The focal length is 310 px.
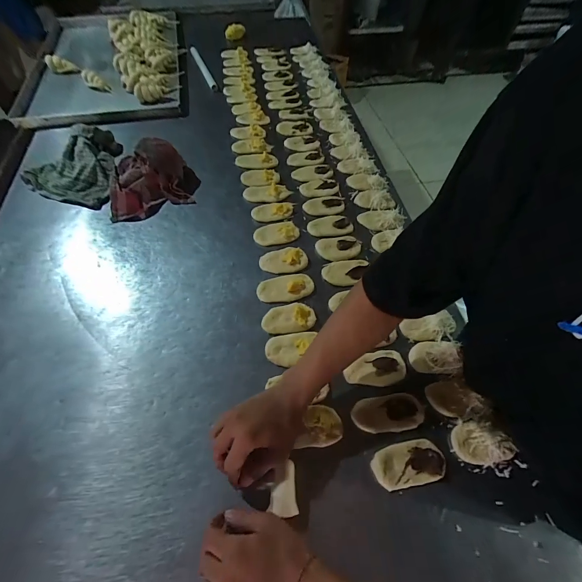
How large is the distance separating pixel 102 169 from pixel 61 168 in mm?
91

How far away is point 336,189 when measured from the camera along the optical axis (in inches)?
27.99

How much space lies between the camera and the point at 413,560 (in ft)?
1.210

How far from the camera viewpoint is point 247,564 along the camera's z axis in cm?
31.0

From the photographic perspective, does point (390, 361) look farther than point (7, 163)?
No

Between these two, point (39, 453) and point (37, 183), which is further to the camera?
point (37, 183)

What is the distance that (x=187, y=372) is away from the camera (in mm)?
500

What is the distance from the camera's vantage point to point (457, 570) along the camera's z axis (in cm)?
36.5

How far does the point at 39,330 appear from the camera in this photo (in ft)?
1.706

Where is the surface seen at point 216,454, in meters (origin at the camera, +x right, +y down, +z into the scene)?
(-0.096, 0.211, 0.395)

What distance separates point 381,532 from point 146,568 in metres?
0.286

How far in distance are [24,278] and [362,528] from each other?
0.694 m

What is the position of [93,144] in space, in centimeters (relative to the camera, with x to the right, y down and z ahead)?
(-47.5, -35.1, 73.6)

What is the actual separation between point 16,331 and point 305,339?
48.4 cm

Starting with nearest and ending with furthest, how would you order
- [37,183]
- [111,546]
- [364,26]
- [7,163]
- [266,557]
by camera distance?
[266,557]
[111,546]
[37,183]
[7,163]
[364,26]

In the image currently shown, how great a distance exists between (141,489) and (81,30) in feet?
4.823

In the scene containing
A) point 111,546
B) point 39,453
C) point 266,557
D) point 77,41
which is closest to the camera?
point 266,557

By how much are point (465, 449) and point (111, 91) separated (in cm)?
126.1

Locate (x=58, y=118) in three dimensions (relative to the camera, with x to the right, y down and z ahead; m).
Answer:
(-0.617, -0.459, 0.814)

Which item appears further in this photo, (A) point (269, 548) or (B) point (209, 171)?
(B) point (209, 171)

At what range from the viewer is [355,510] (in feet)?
1.287

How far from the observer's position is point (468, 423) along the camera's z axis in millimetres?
443

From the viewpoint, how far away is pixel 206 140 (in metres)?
0.799
